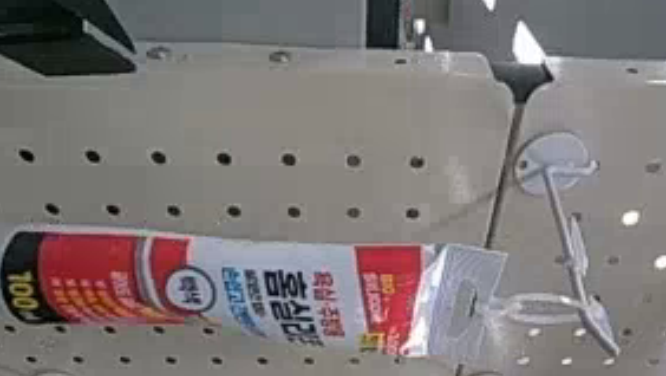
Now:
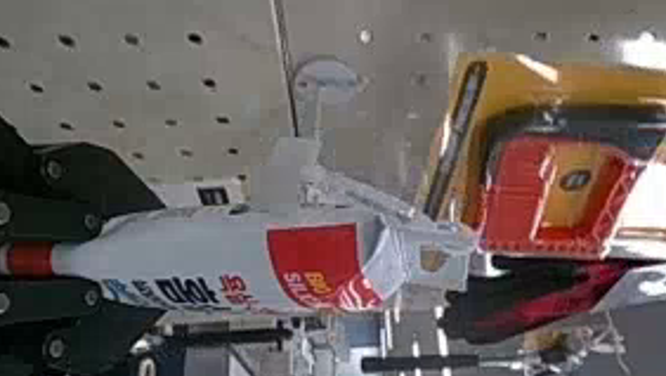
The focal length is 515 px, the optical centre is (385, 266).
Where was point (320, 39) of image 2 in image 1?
[487, 362]
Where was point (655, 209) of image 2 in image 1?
out of view
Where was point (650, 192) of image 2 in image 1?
out of view
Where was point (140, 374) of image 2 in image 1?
out of view
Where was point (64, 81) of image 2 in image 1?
out of view
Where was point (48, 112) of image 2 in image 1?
out of view
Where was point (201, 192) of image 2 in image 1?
out of view
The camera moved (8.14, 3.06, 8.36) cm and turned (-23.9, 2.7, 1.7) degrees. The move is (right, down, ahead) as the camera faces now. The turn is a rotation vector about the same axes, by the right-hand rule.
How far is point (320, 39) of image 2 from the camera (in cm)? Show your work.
In image 1: (487, 362)
Lens distortion: small
With the camera's turn undone = (487, 362) rotated by (23.9, -2.7, -1.7) degrees = (462, 141)
Shift in x = 462 - 320 = 142 px
Pixels from centre = 462 - 385 = 77 px
Depth = (focal length * move right - pixels from centre * move ahead) / shift = (515 * 8.14 - 77 * 8.36) / 142 = (4192.1 - 643.72) / 142 = 3548.38 / 142 = 25.0 cm
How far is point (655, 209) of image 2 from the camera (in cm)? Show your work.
In image 1: out of view, so can't triangulate
Estimated depth ~ 26.2 cm
